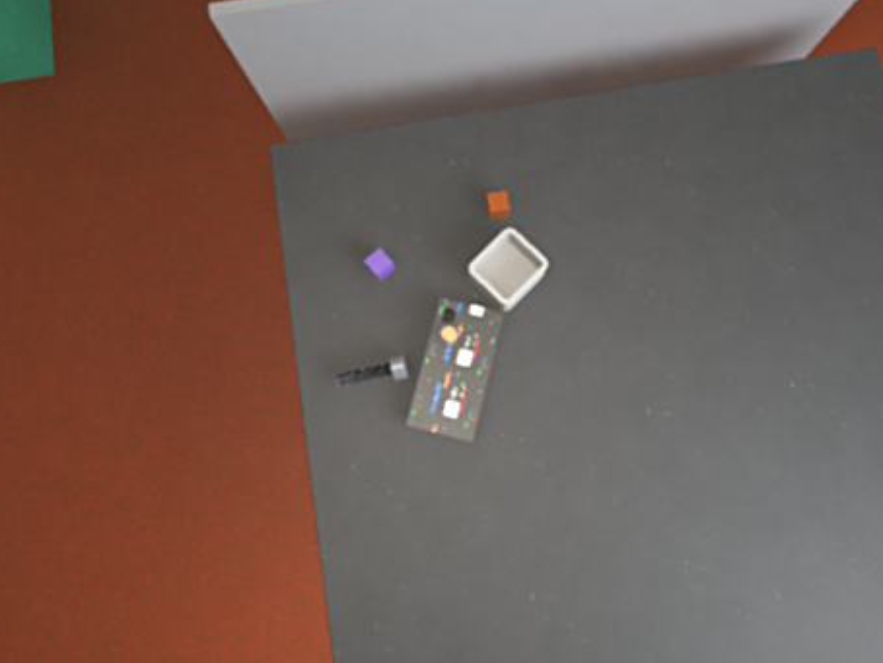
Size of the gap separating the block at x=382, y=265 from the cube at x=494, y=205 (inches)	6 inches
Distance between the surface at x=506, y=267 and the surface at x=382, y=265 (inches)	7 inches
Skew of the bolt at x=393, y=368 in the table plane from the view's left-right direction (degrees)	13°
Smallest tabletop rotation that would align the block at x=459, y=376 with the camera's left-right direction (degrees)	75°
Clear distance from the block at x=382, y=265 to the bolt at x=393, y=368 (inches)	5 inches
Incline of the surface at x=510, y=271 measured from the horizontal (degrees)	0°
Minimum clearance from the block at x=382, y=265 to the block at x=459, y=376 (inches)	3 inches
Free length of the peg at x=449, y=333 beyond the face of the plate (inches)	1 inch
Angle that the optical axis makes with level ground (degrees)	80°
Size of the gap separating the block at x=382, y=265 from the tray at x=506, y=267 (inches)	4 inches
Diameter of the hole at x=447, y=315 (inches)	1 inch
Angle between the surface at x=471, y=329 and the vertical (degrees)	90°
